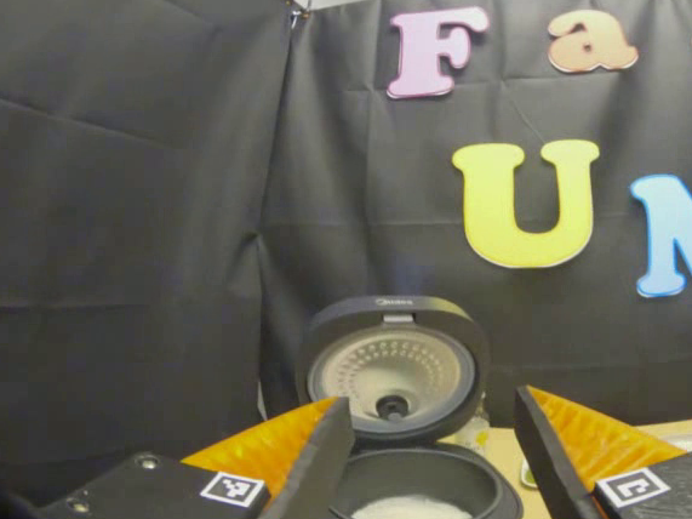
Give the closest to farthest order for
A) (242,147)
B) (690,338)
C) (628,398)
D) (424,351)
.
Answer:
(424,351)
(690,338)
(628,398)
(242,147)

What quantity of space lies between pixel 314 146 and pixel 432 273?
532mm

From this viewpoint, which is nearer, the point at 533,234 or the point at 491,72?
the point at 533,234

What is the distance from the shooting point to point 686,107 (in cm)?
60.9

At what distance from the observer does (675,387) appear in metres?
0.651

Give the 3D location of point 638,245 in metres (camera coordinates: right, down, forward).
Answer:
(0.648, -0.012, 0.692)

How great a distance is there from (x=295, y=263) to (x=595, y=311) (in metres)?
0.780

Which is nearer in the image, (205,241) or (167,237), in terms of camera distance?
(167,237)

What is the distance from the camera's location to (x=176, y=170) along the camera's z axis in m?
0.890

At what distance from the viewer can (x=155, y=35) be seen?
75.5cm

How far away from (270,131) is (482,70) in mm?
670

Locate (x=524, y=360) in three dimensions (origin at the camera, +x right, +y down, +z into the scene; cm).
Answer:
(40.2, 28.7, 82.1)

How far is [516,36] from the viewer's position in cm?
84.7

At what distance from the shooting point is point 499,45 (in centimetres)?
87.0

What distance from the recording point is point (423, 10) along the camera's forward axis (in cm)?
98.8

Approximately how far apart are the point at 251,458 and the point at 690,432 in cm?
96.8

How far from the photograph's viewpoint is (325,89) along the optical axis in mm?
1102

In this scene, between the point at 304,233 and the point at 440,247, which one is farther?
the point at 304,233

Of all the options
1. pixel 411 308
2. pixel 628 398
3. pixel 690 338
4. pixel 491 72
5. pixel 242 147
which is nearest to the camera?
pixel 411 308

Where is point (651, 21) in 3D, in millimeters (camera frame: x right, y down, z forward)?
(843, -760, 640)

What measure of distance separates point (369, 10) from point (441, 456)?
4.647 ft

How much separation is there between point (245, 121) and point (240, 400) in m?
0.898

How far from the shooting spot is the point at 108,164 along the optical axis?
2.376ft
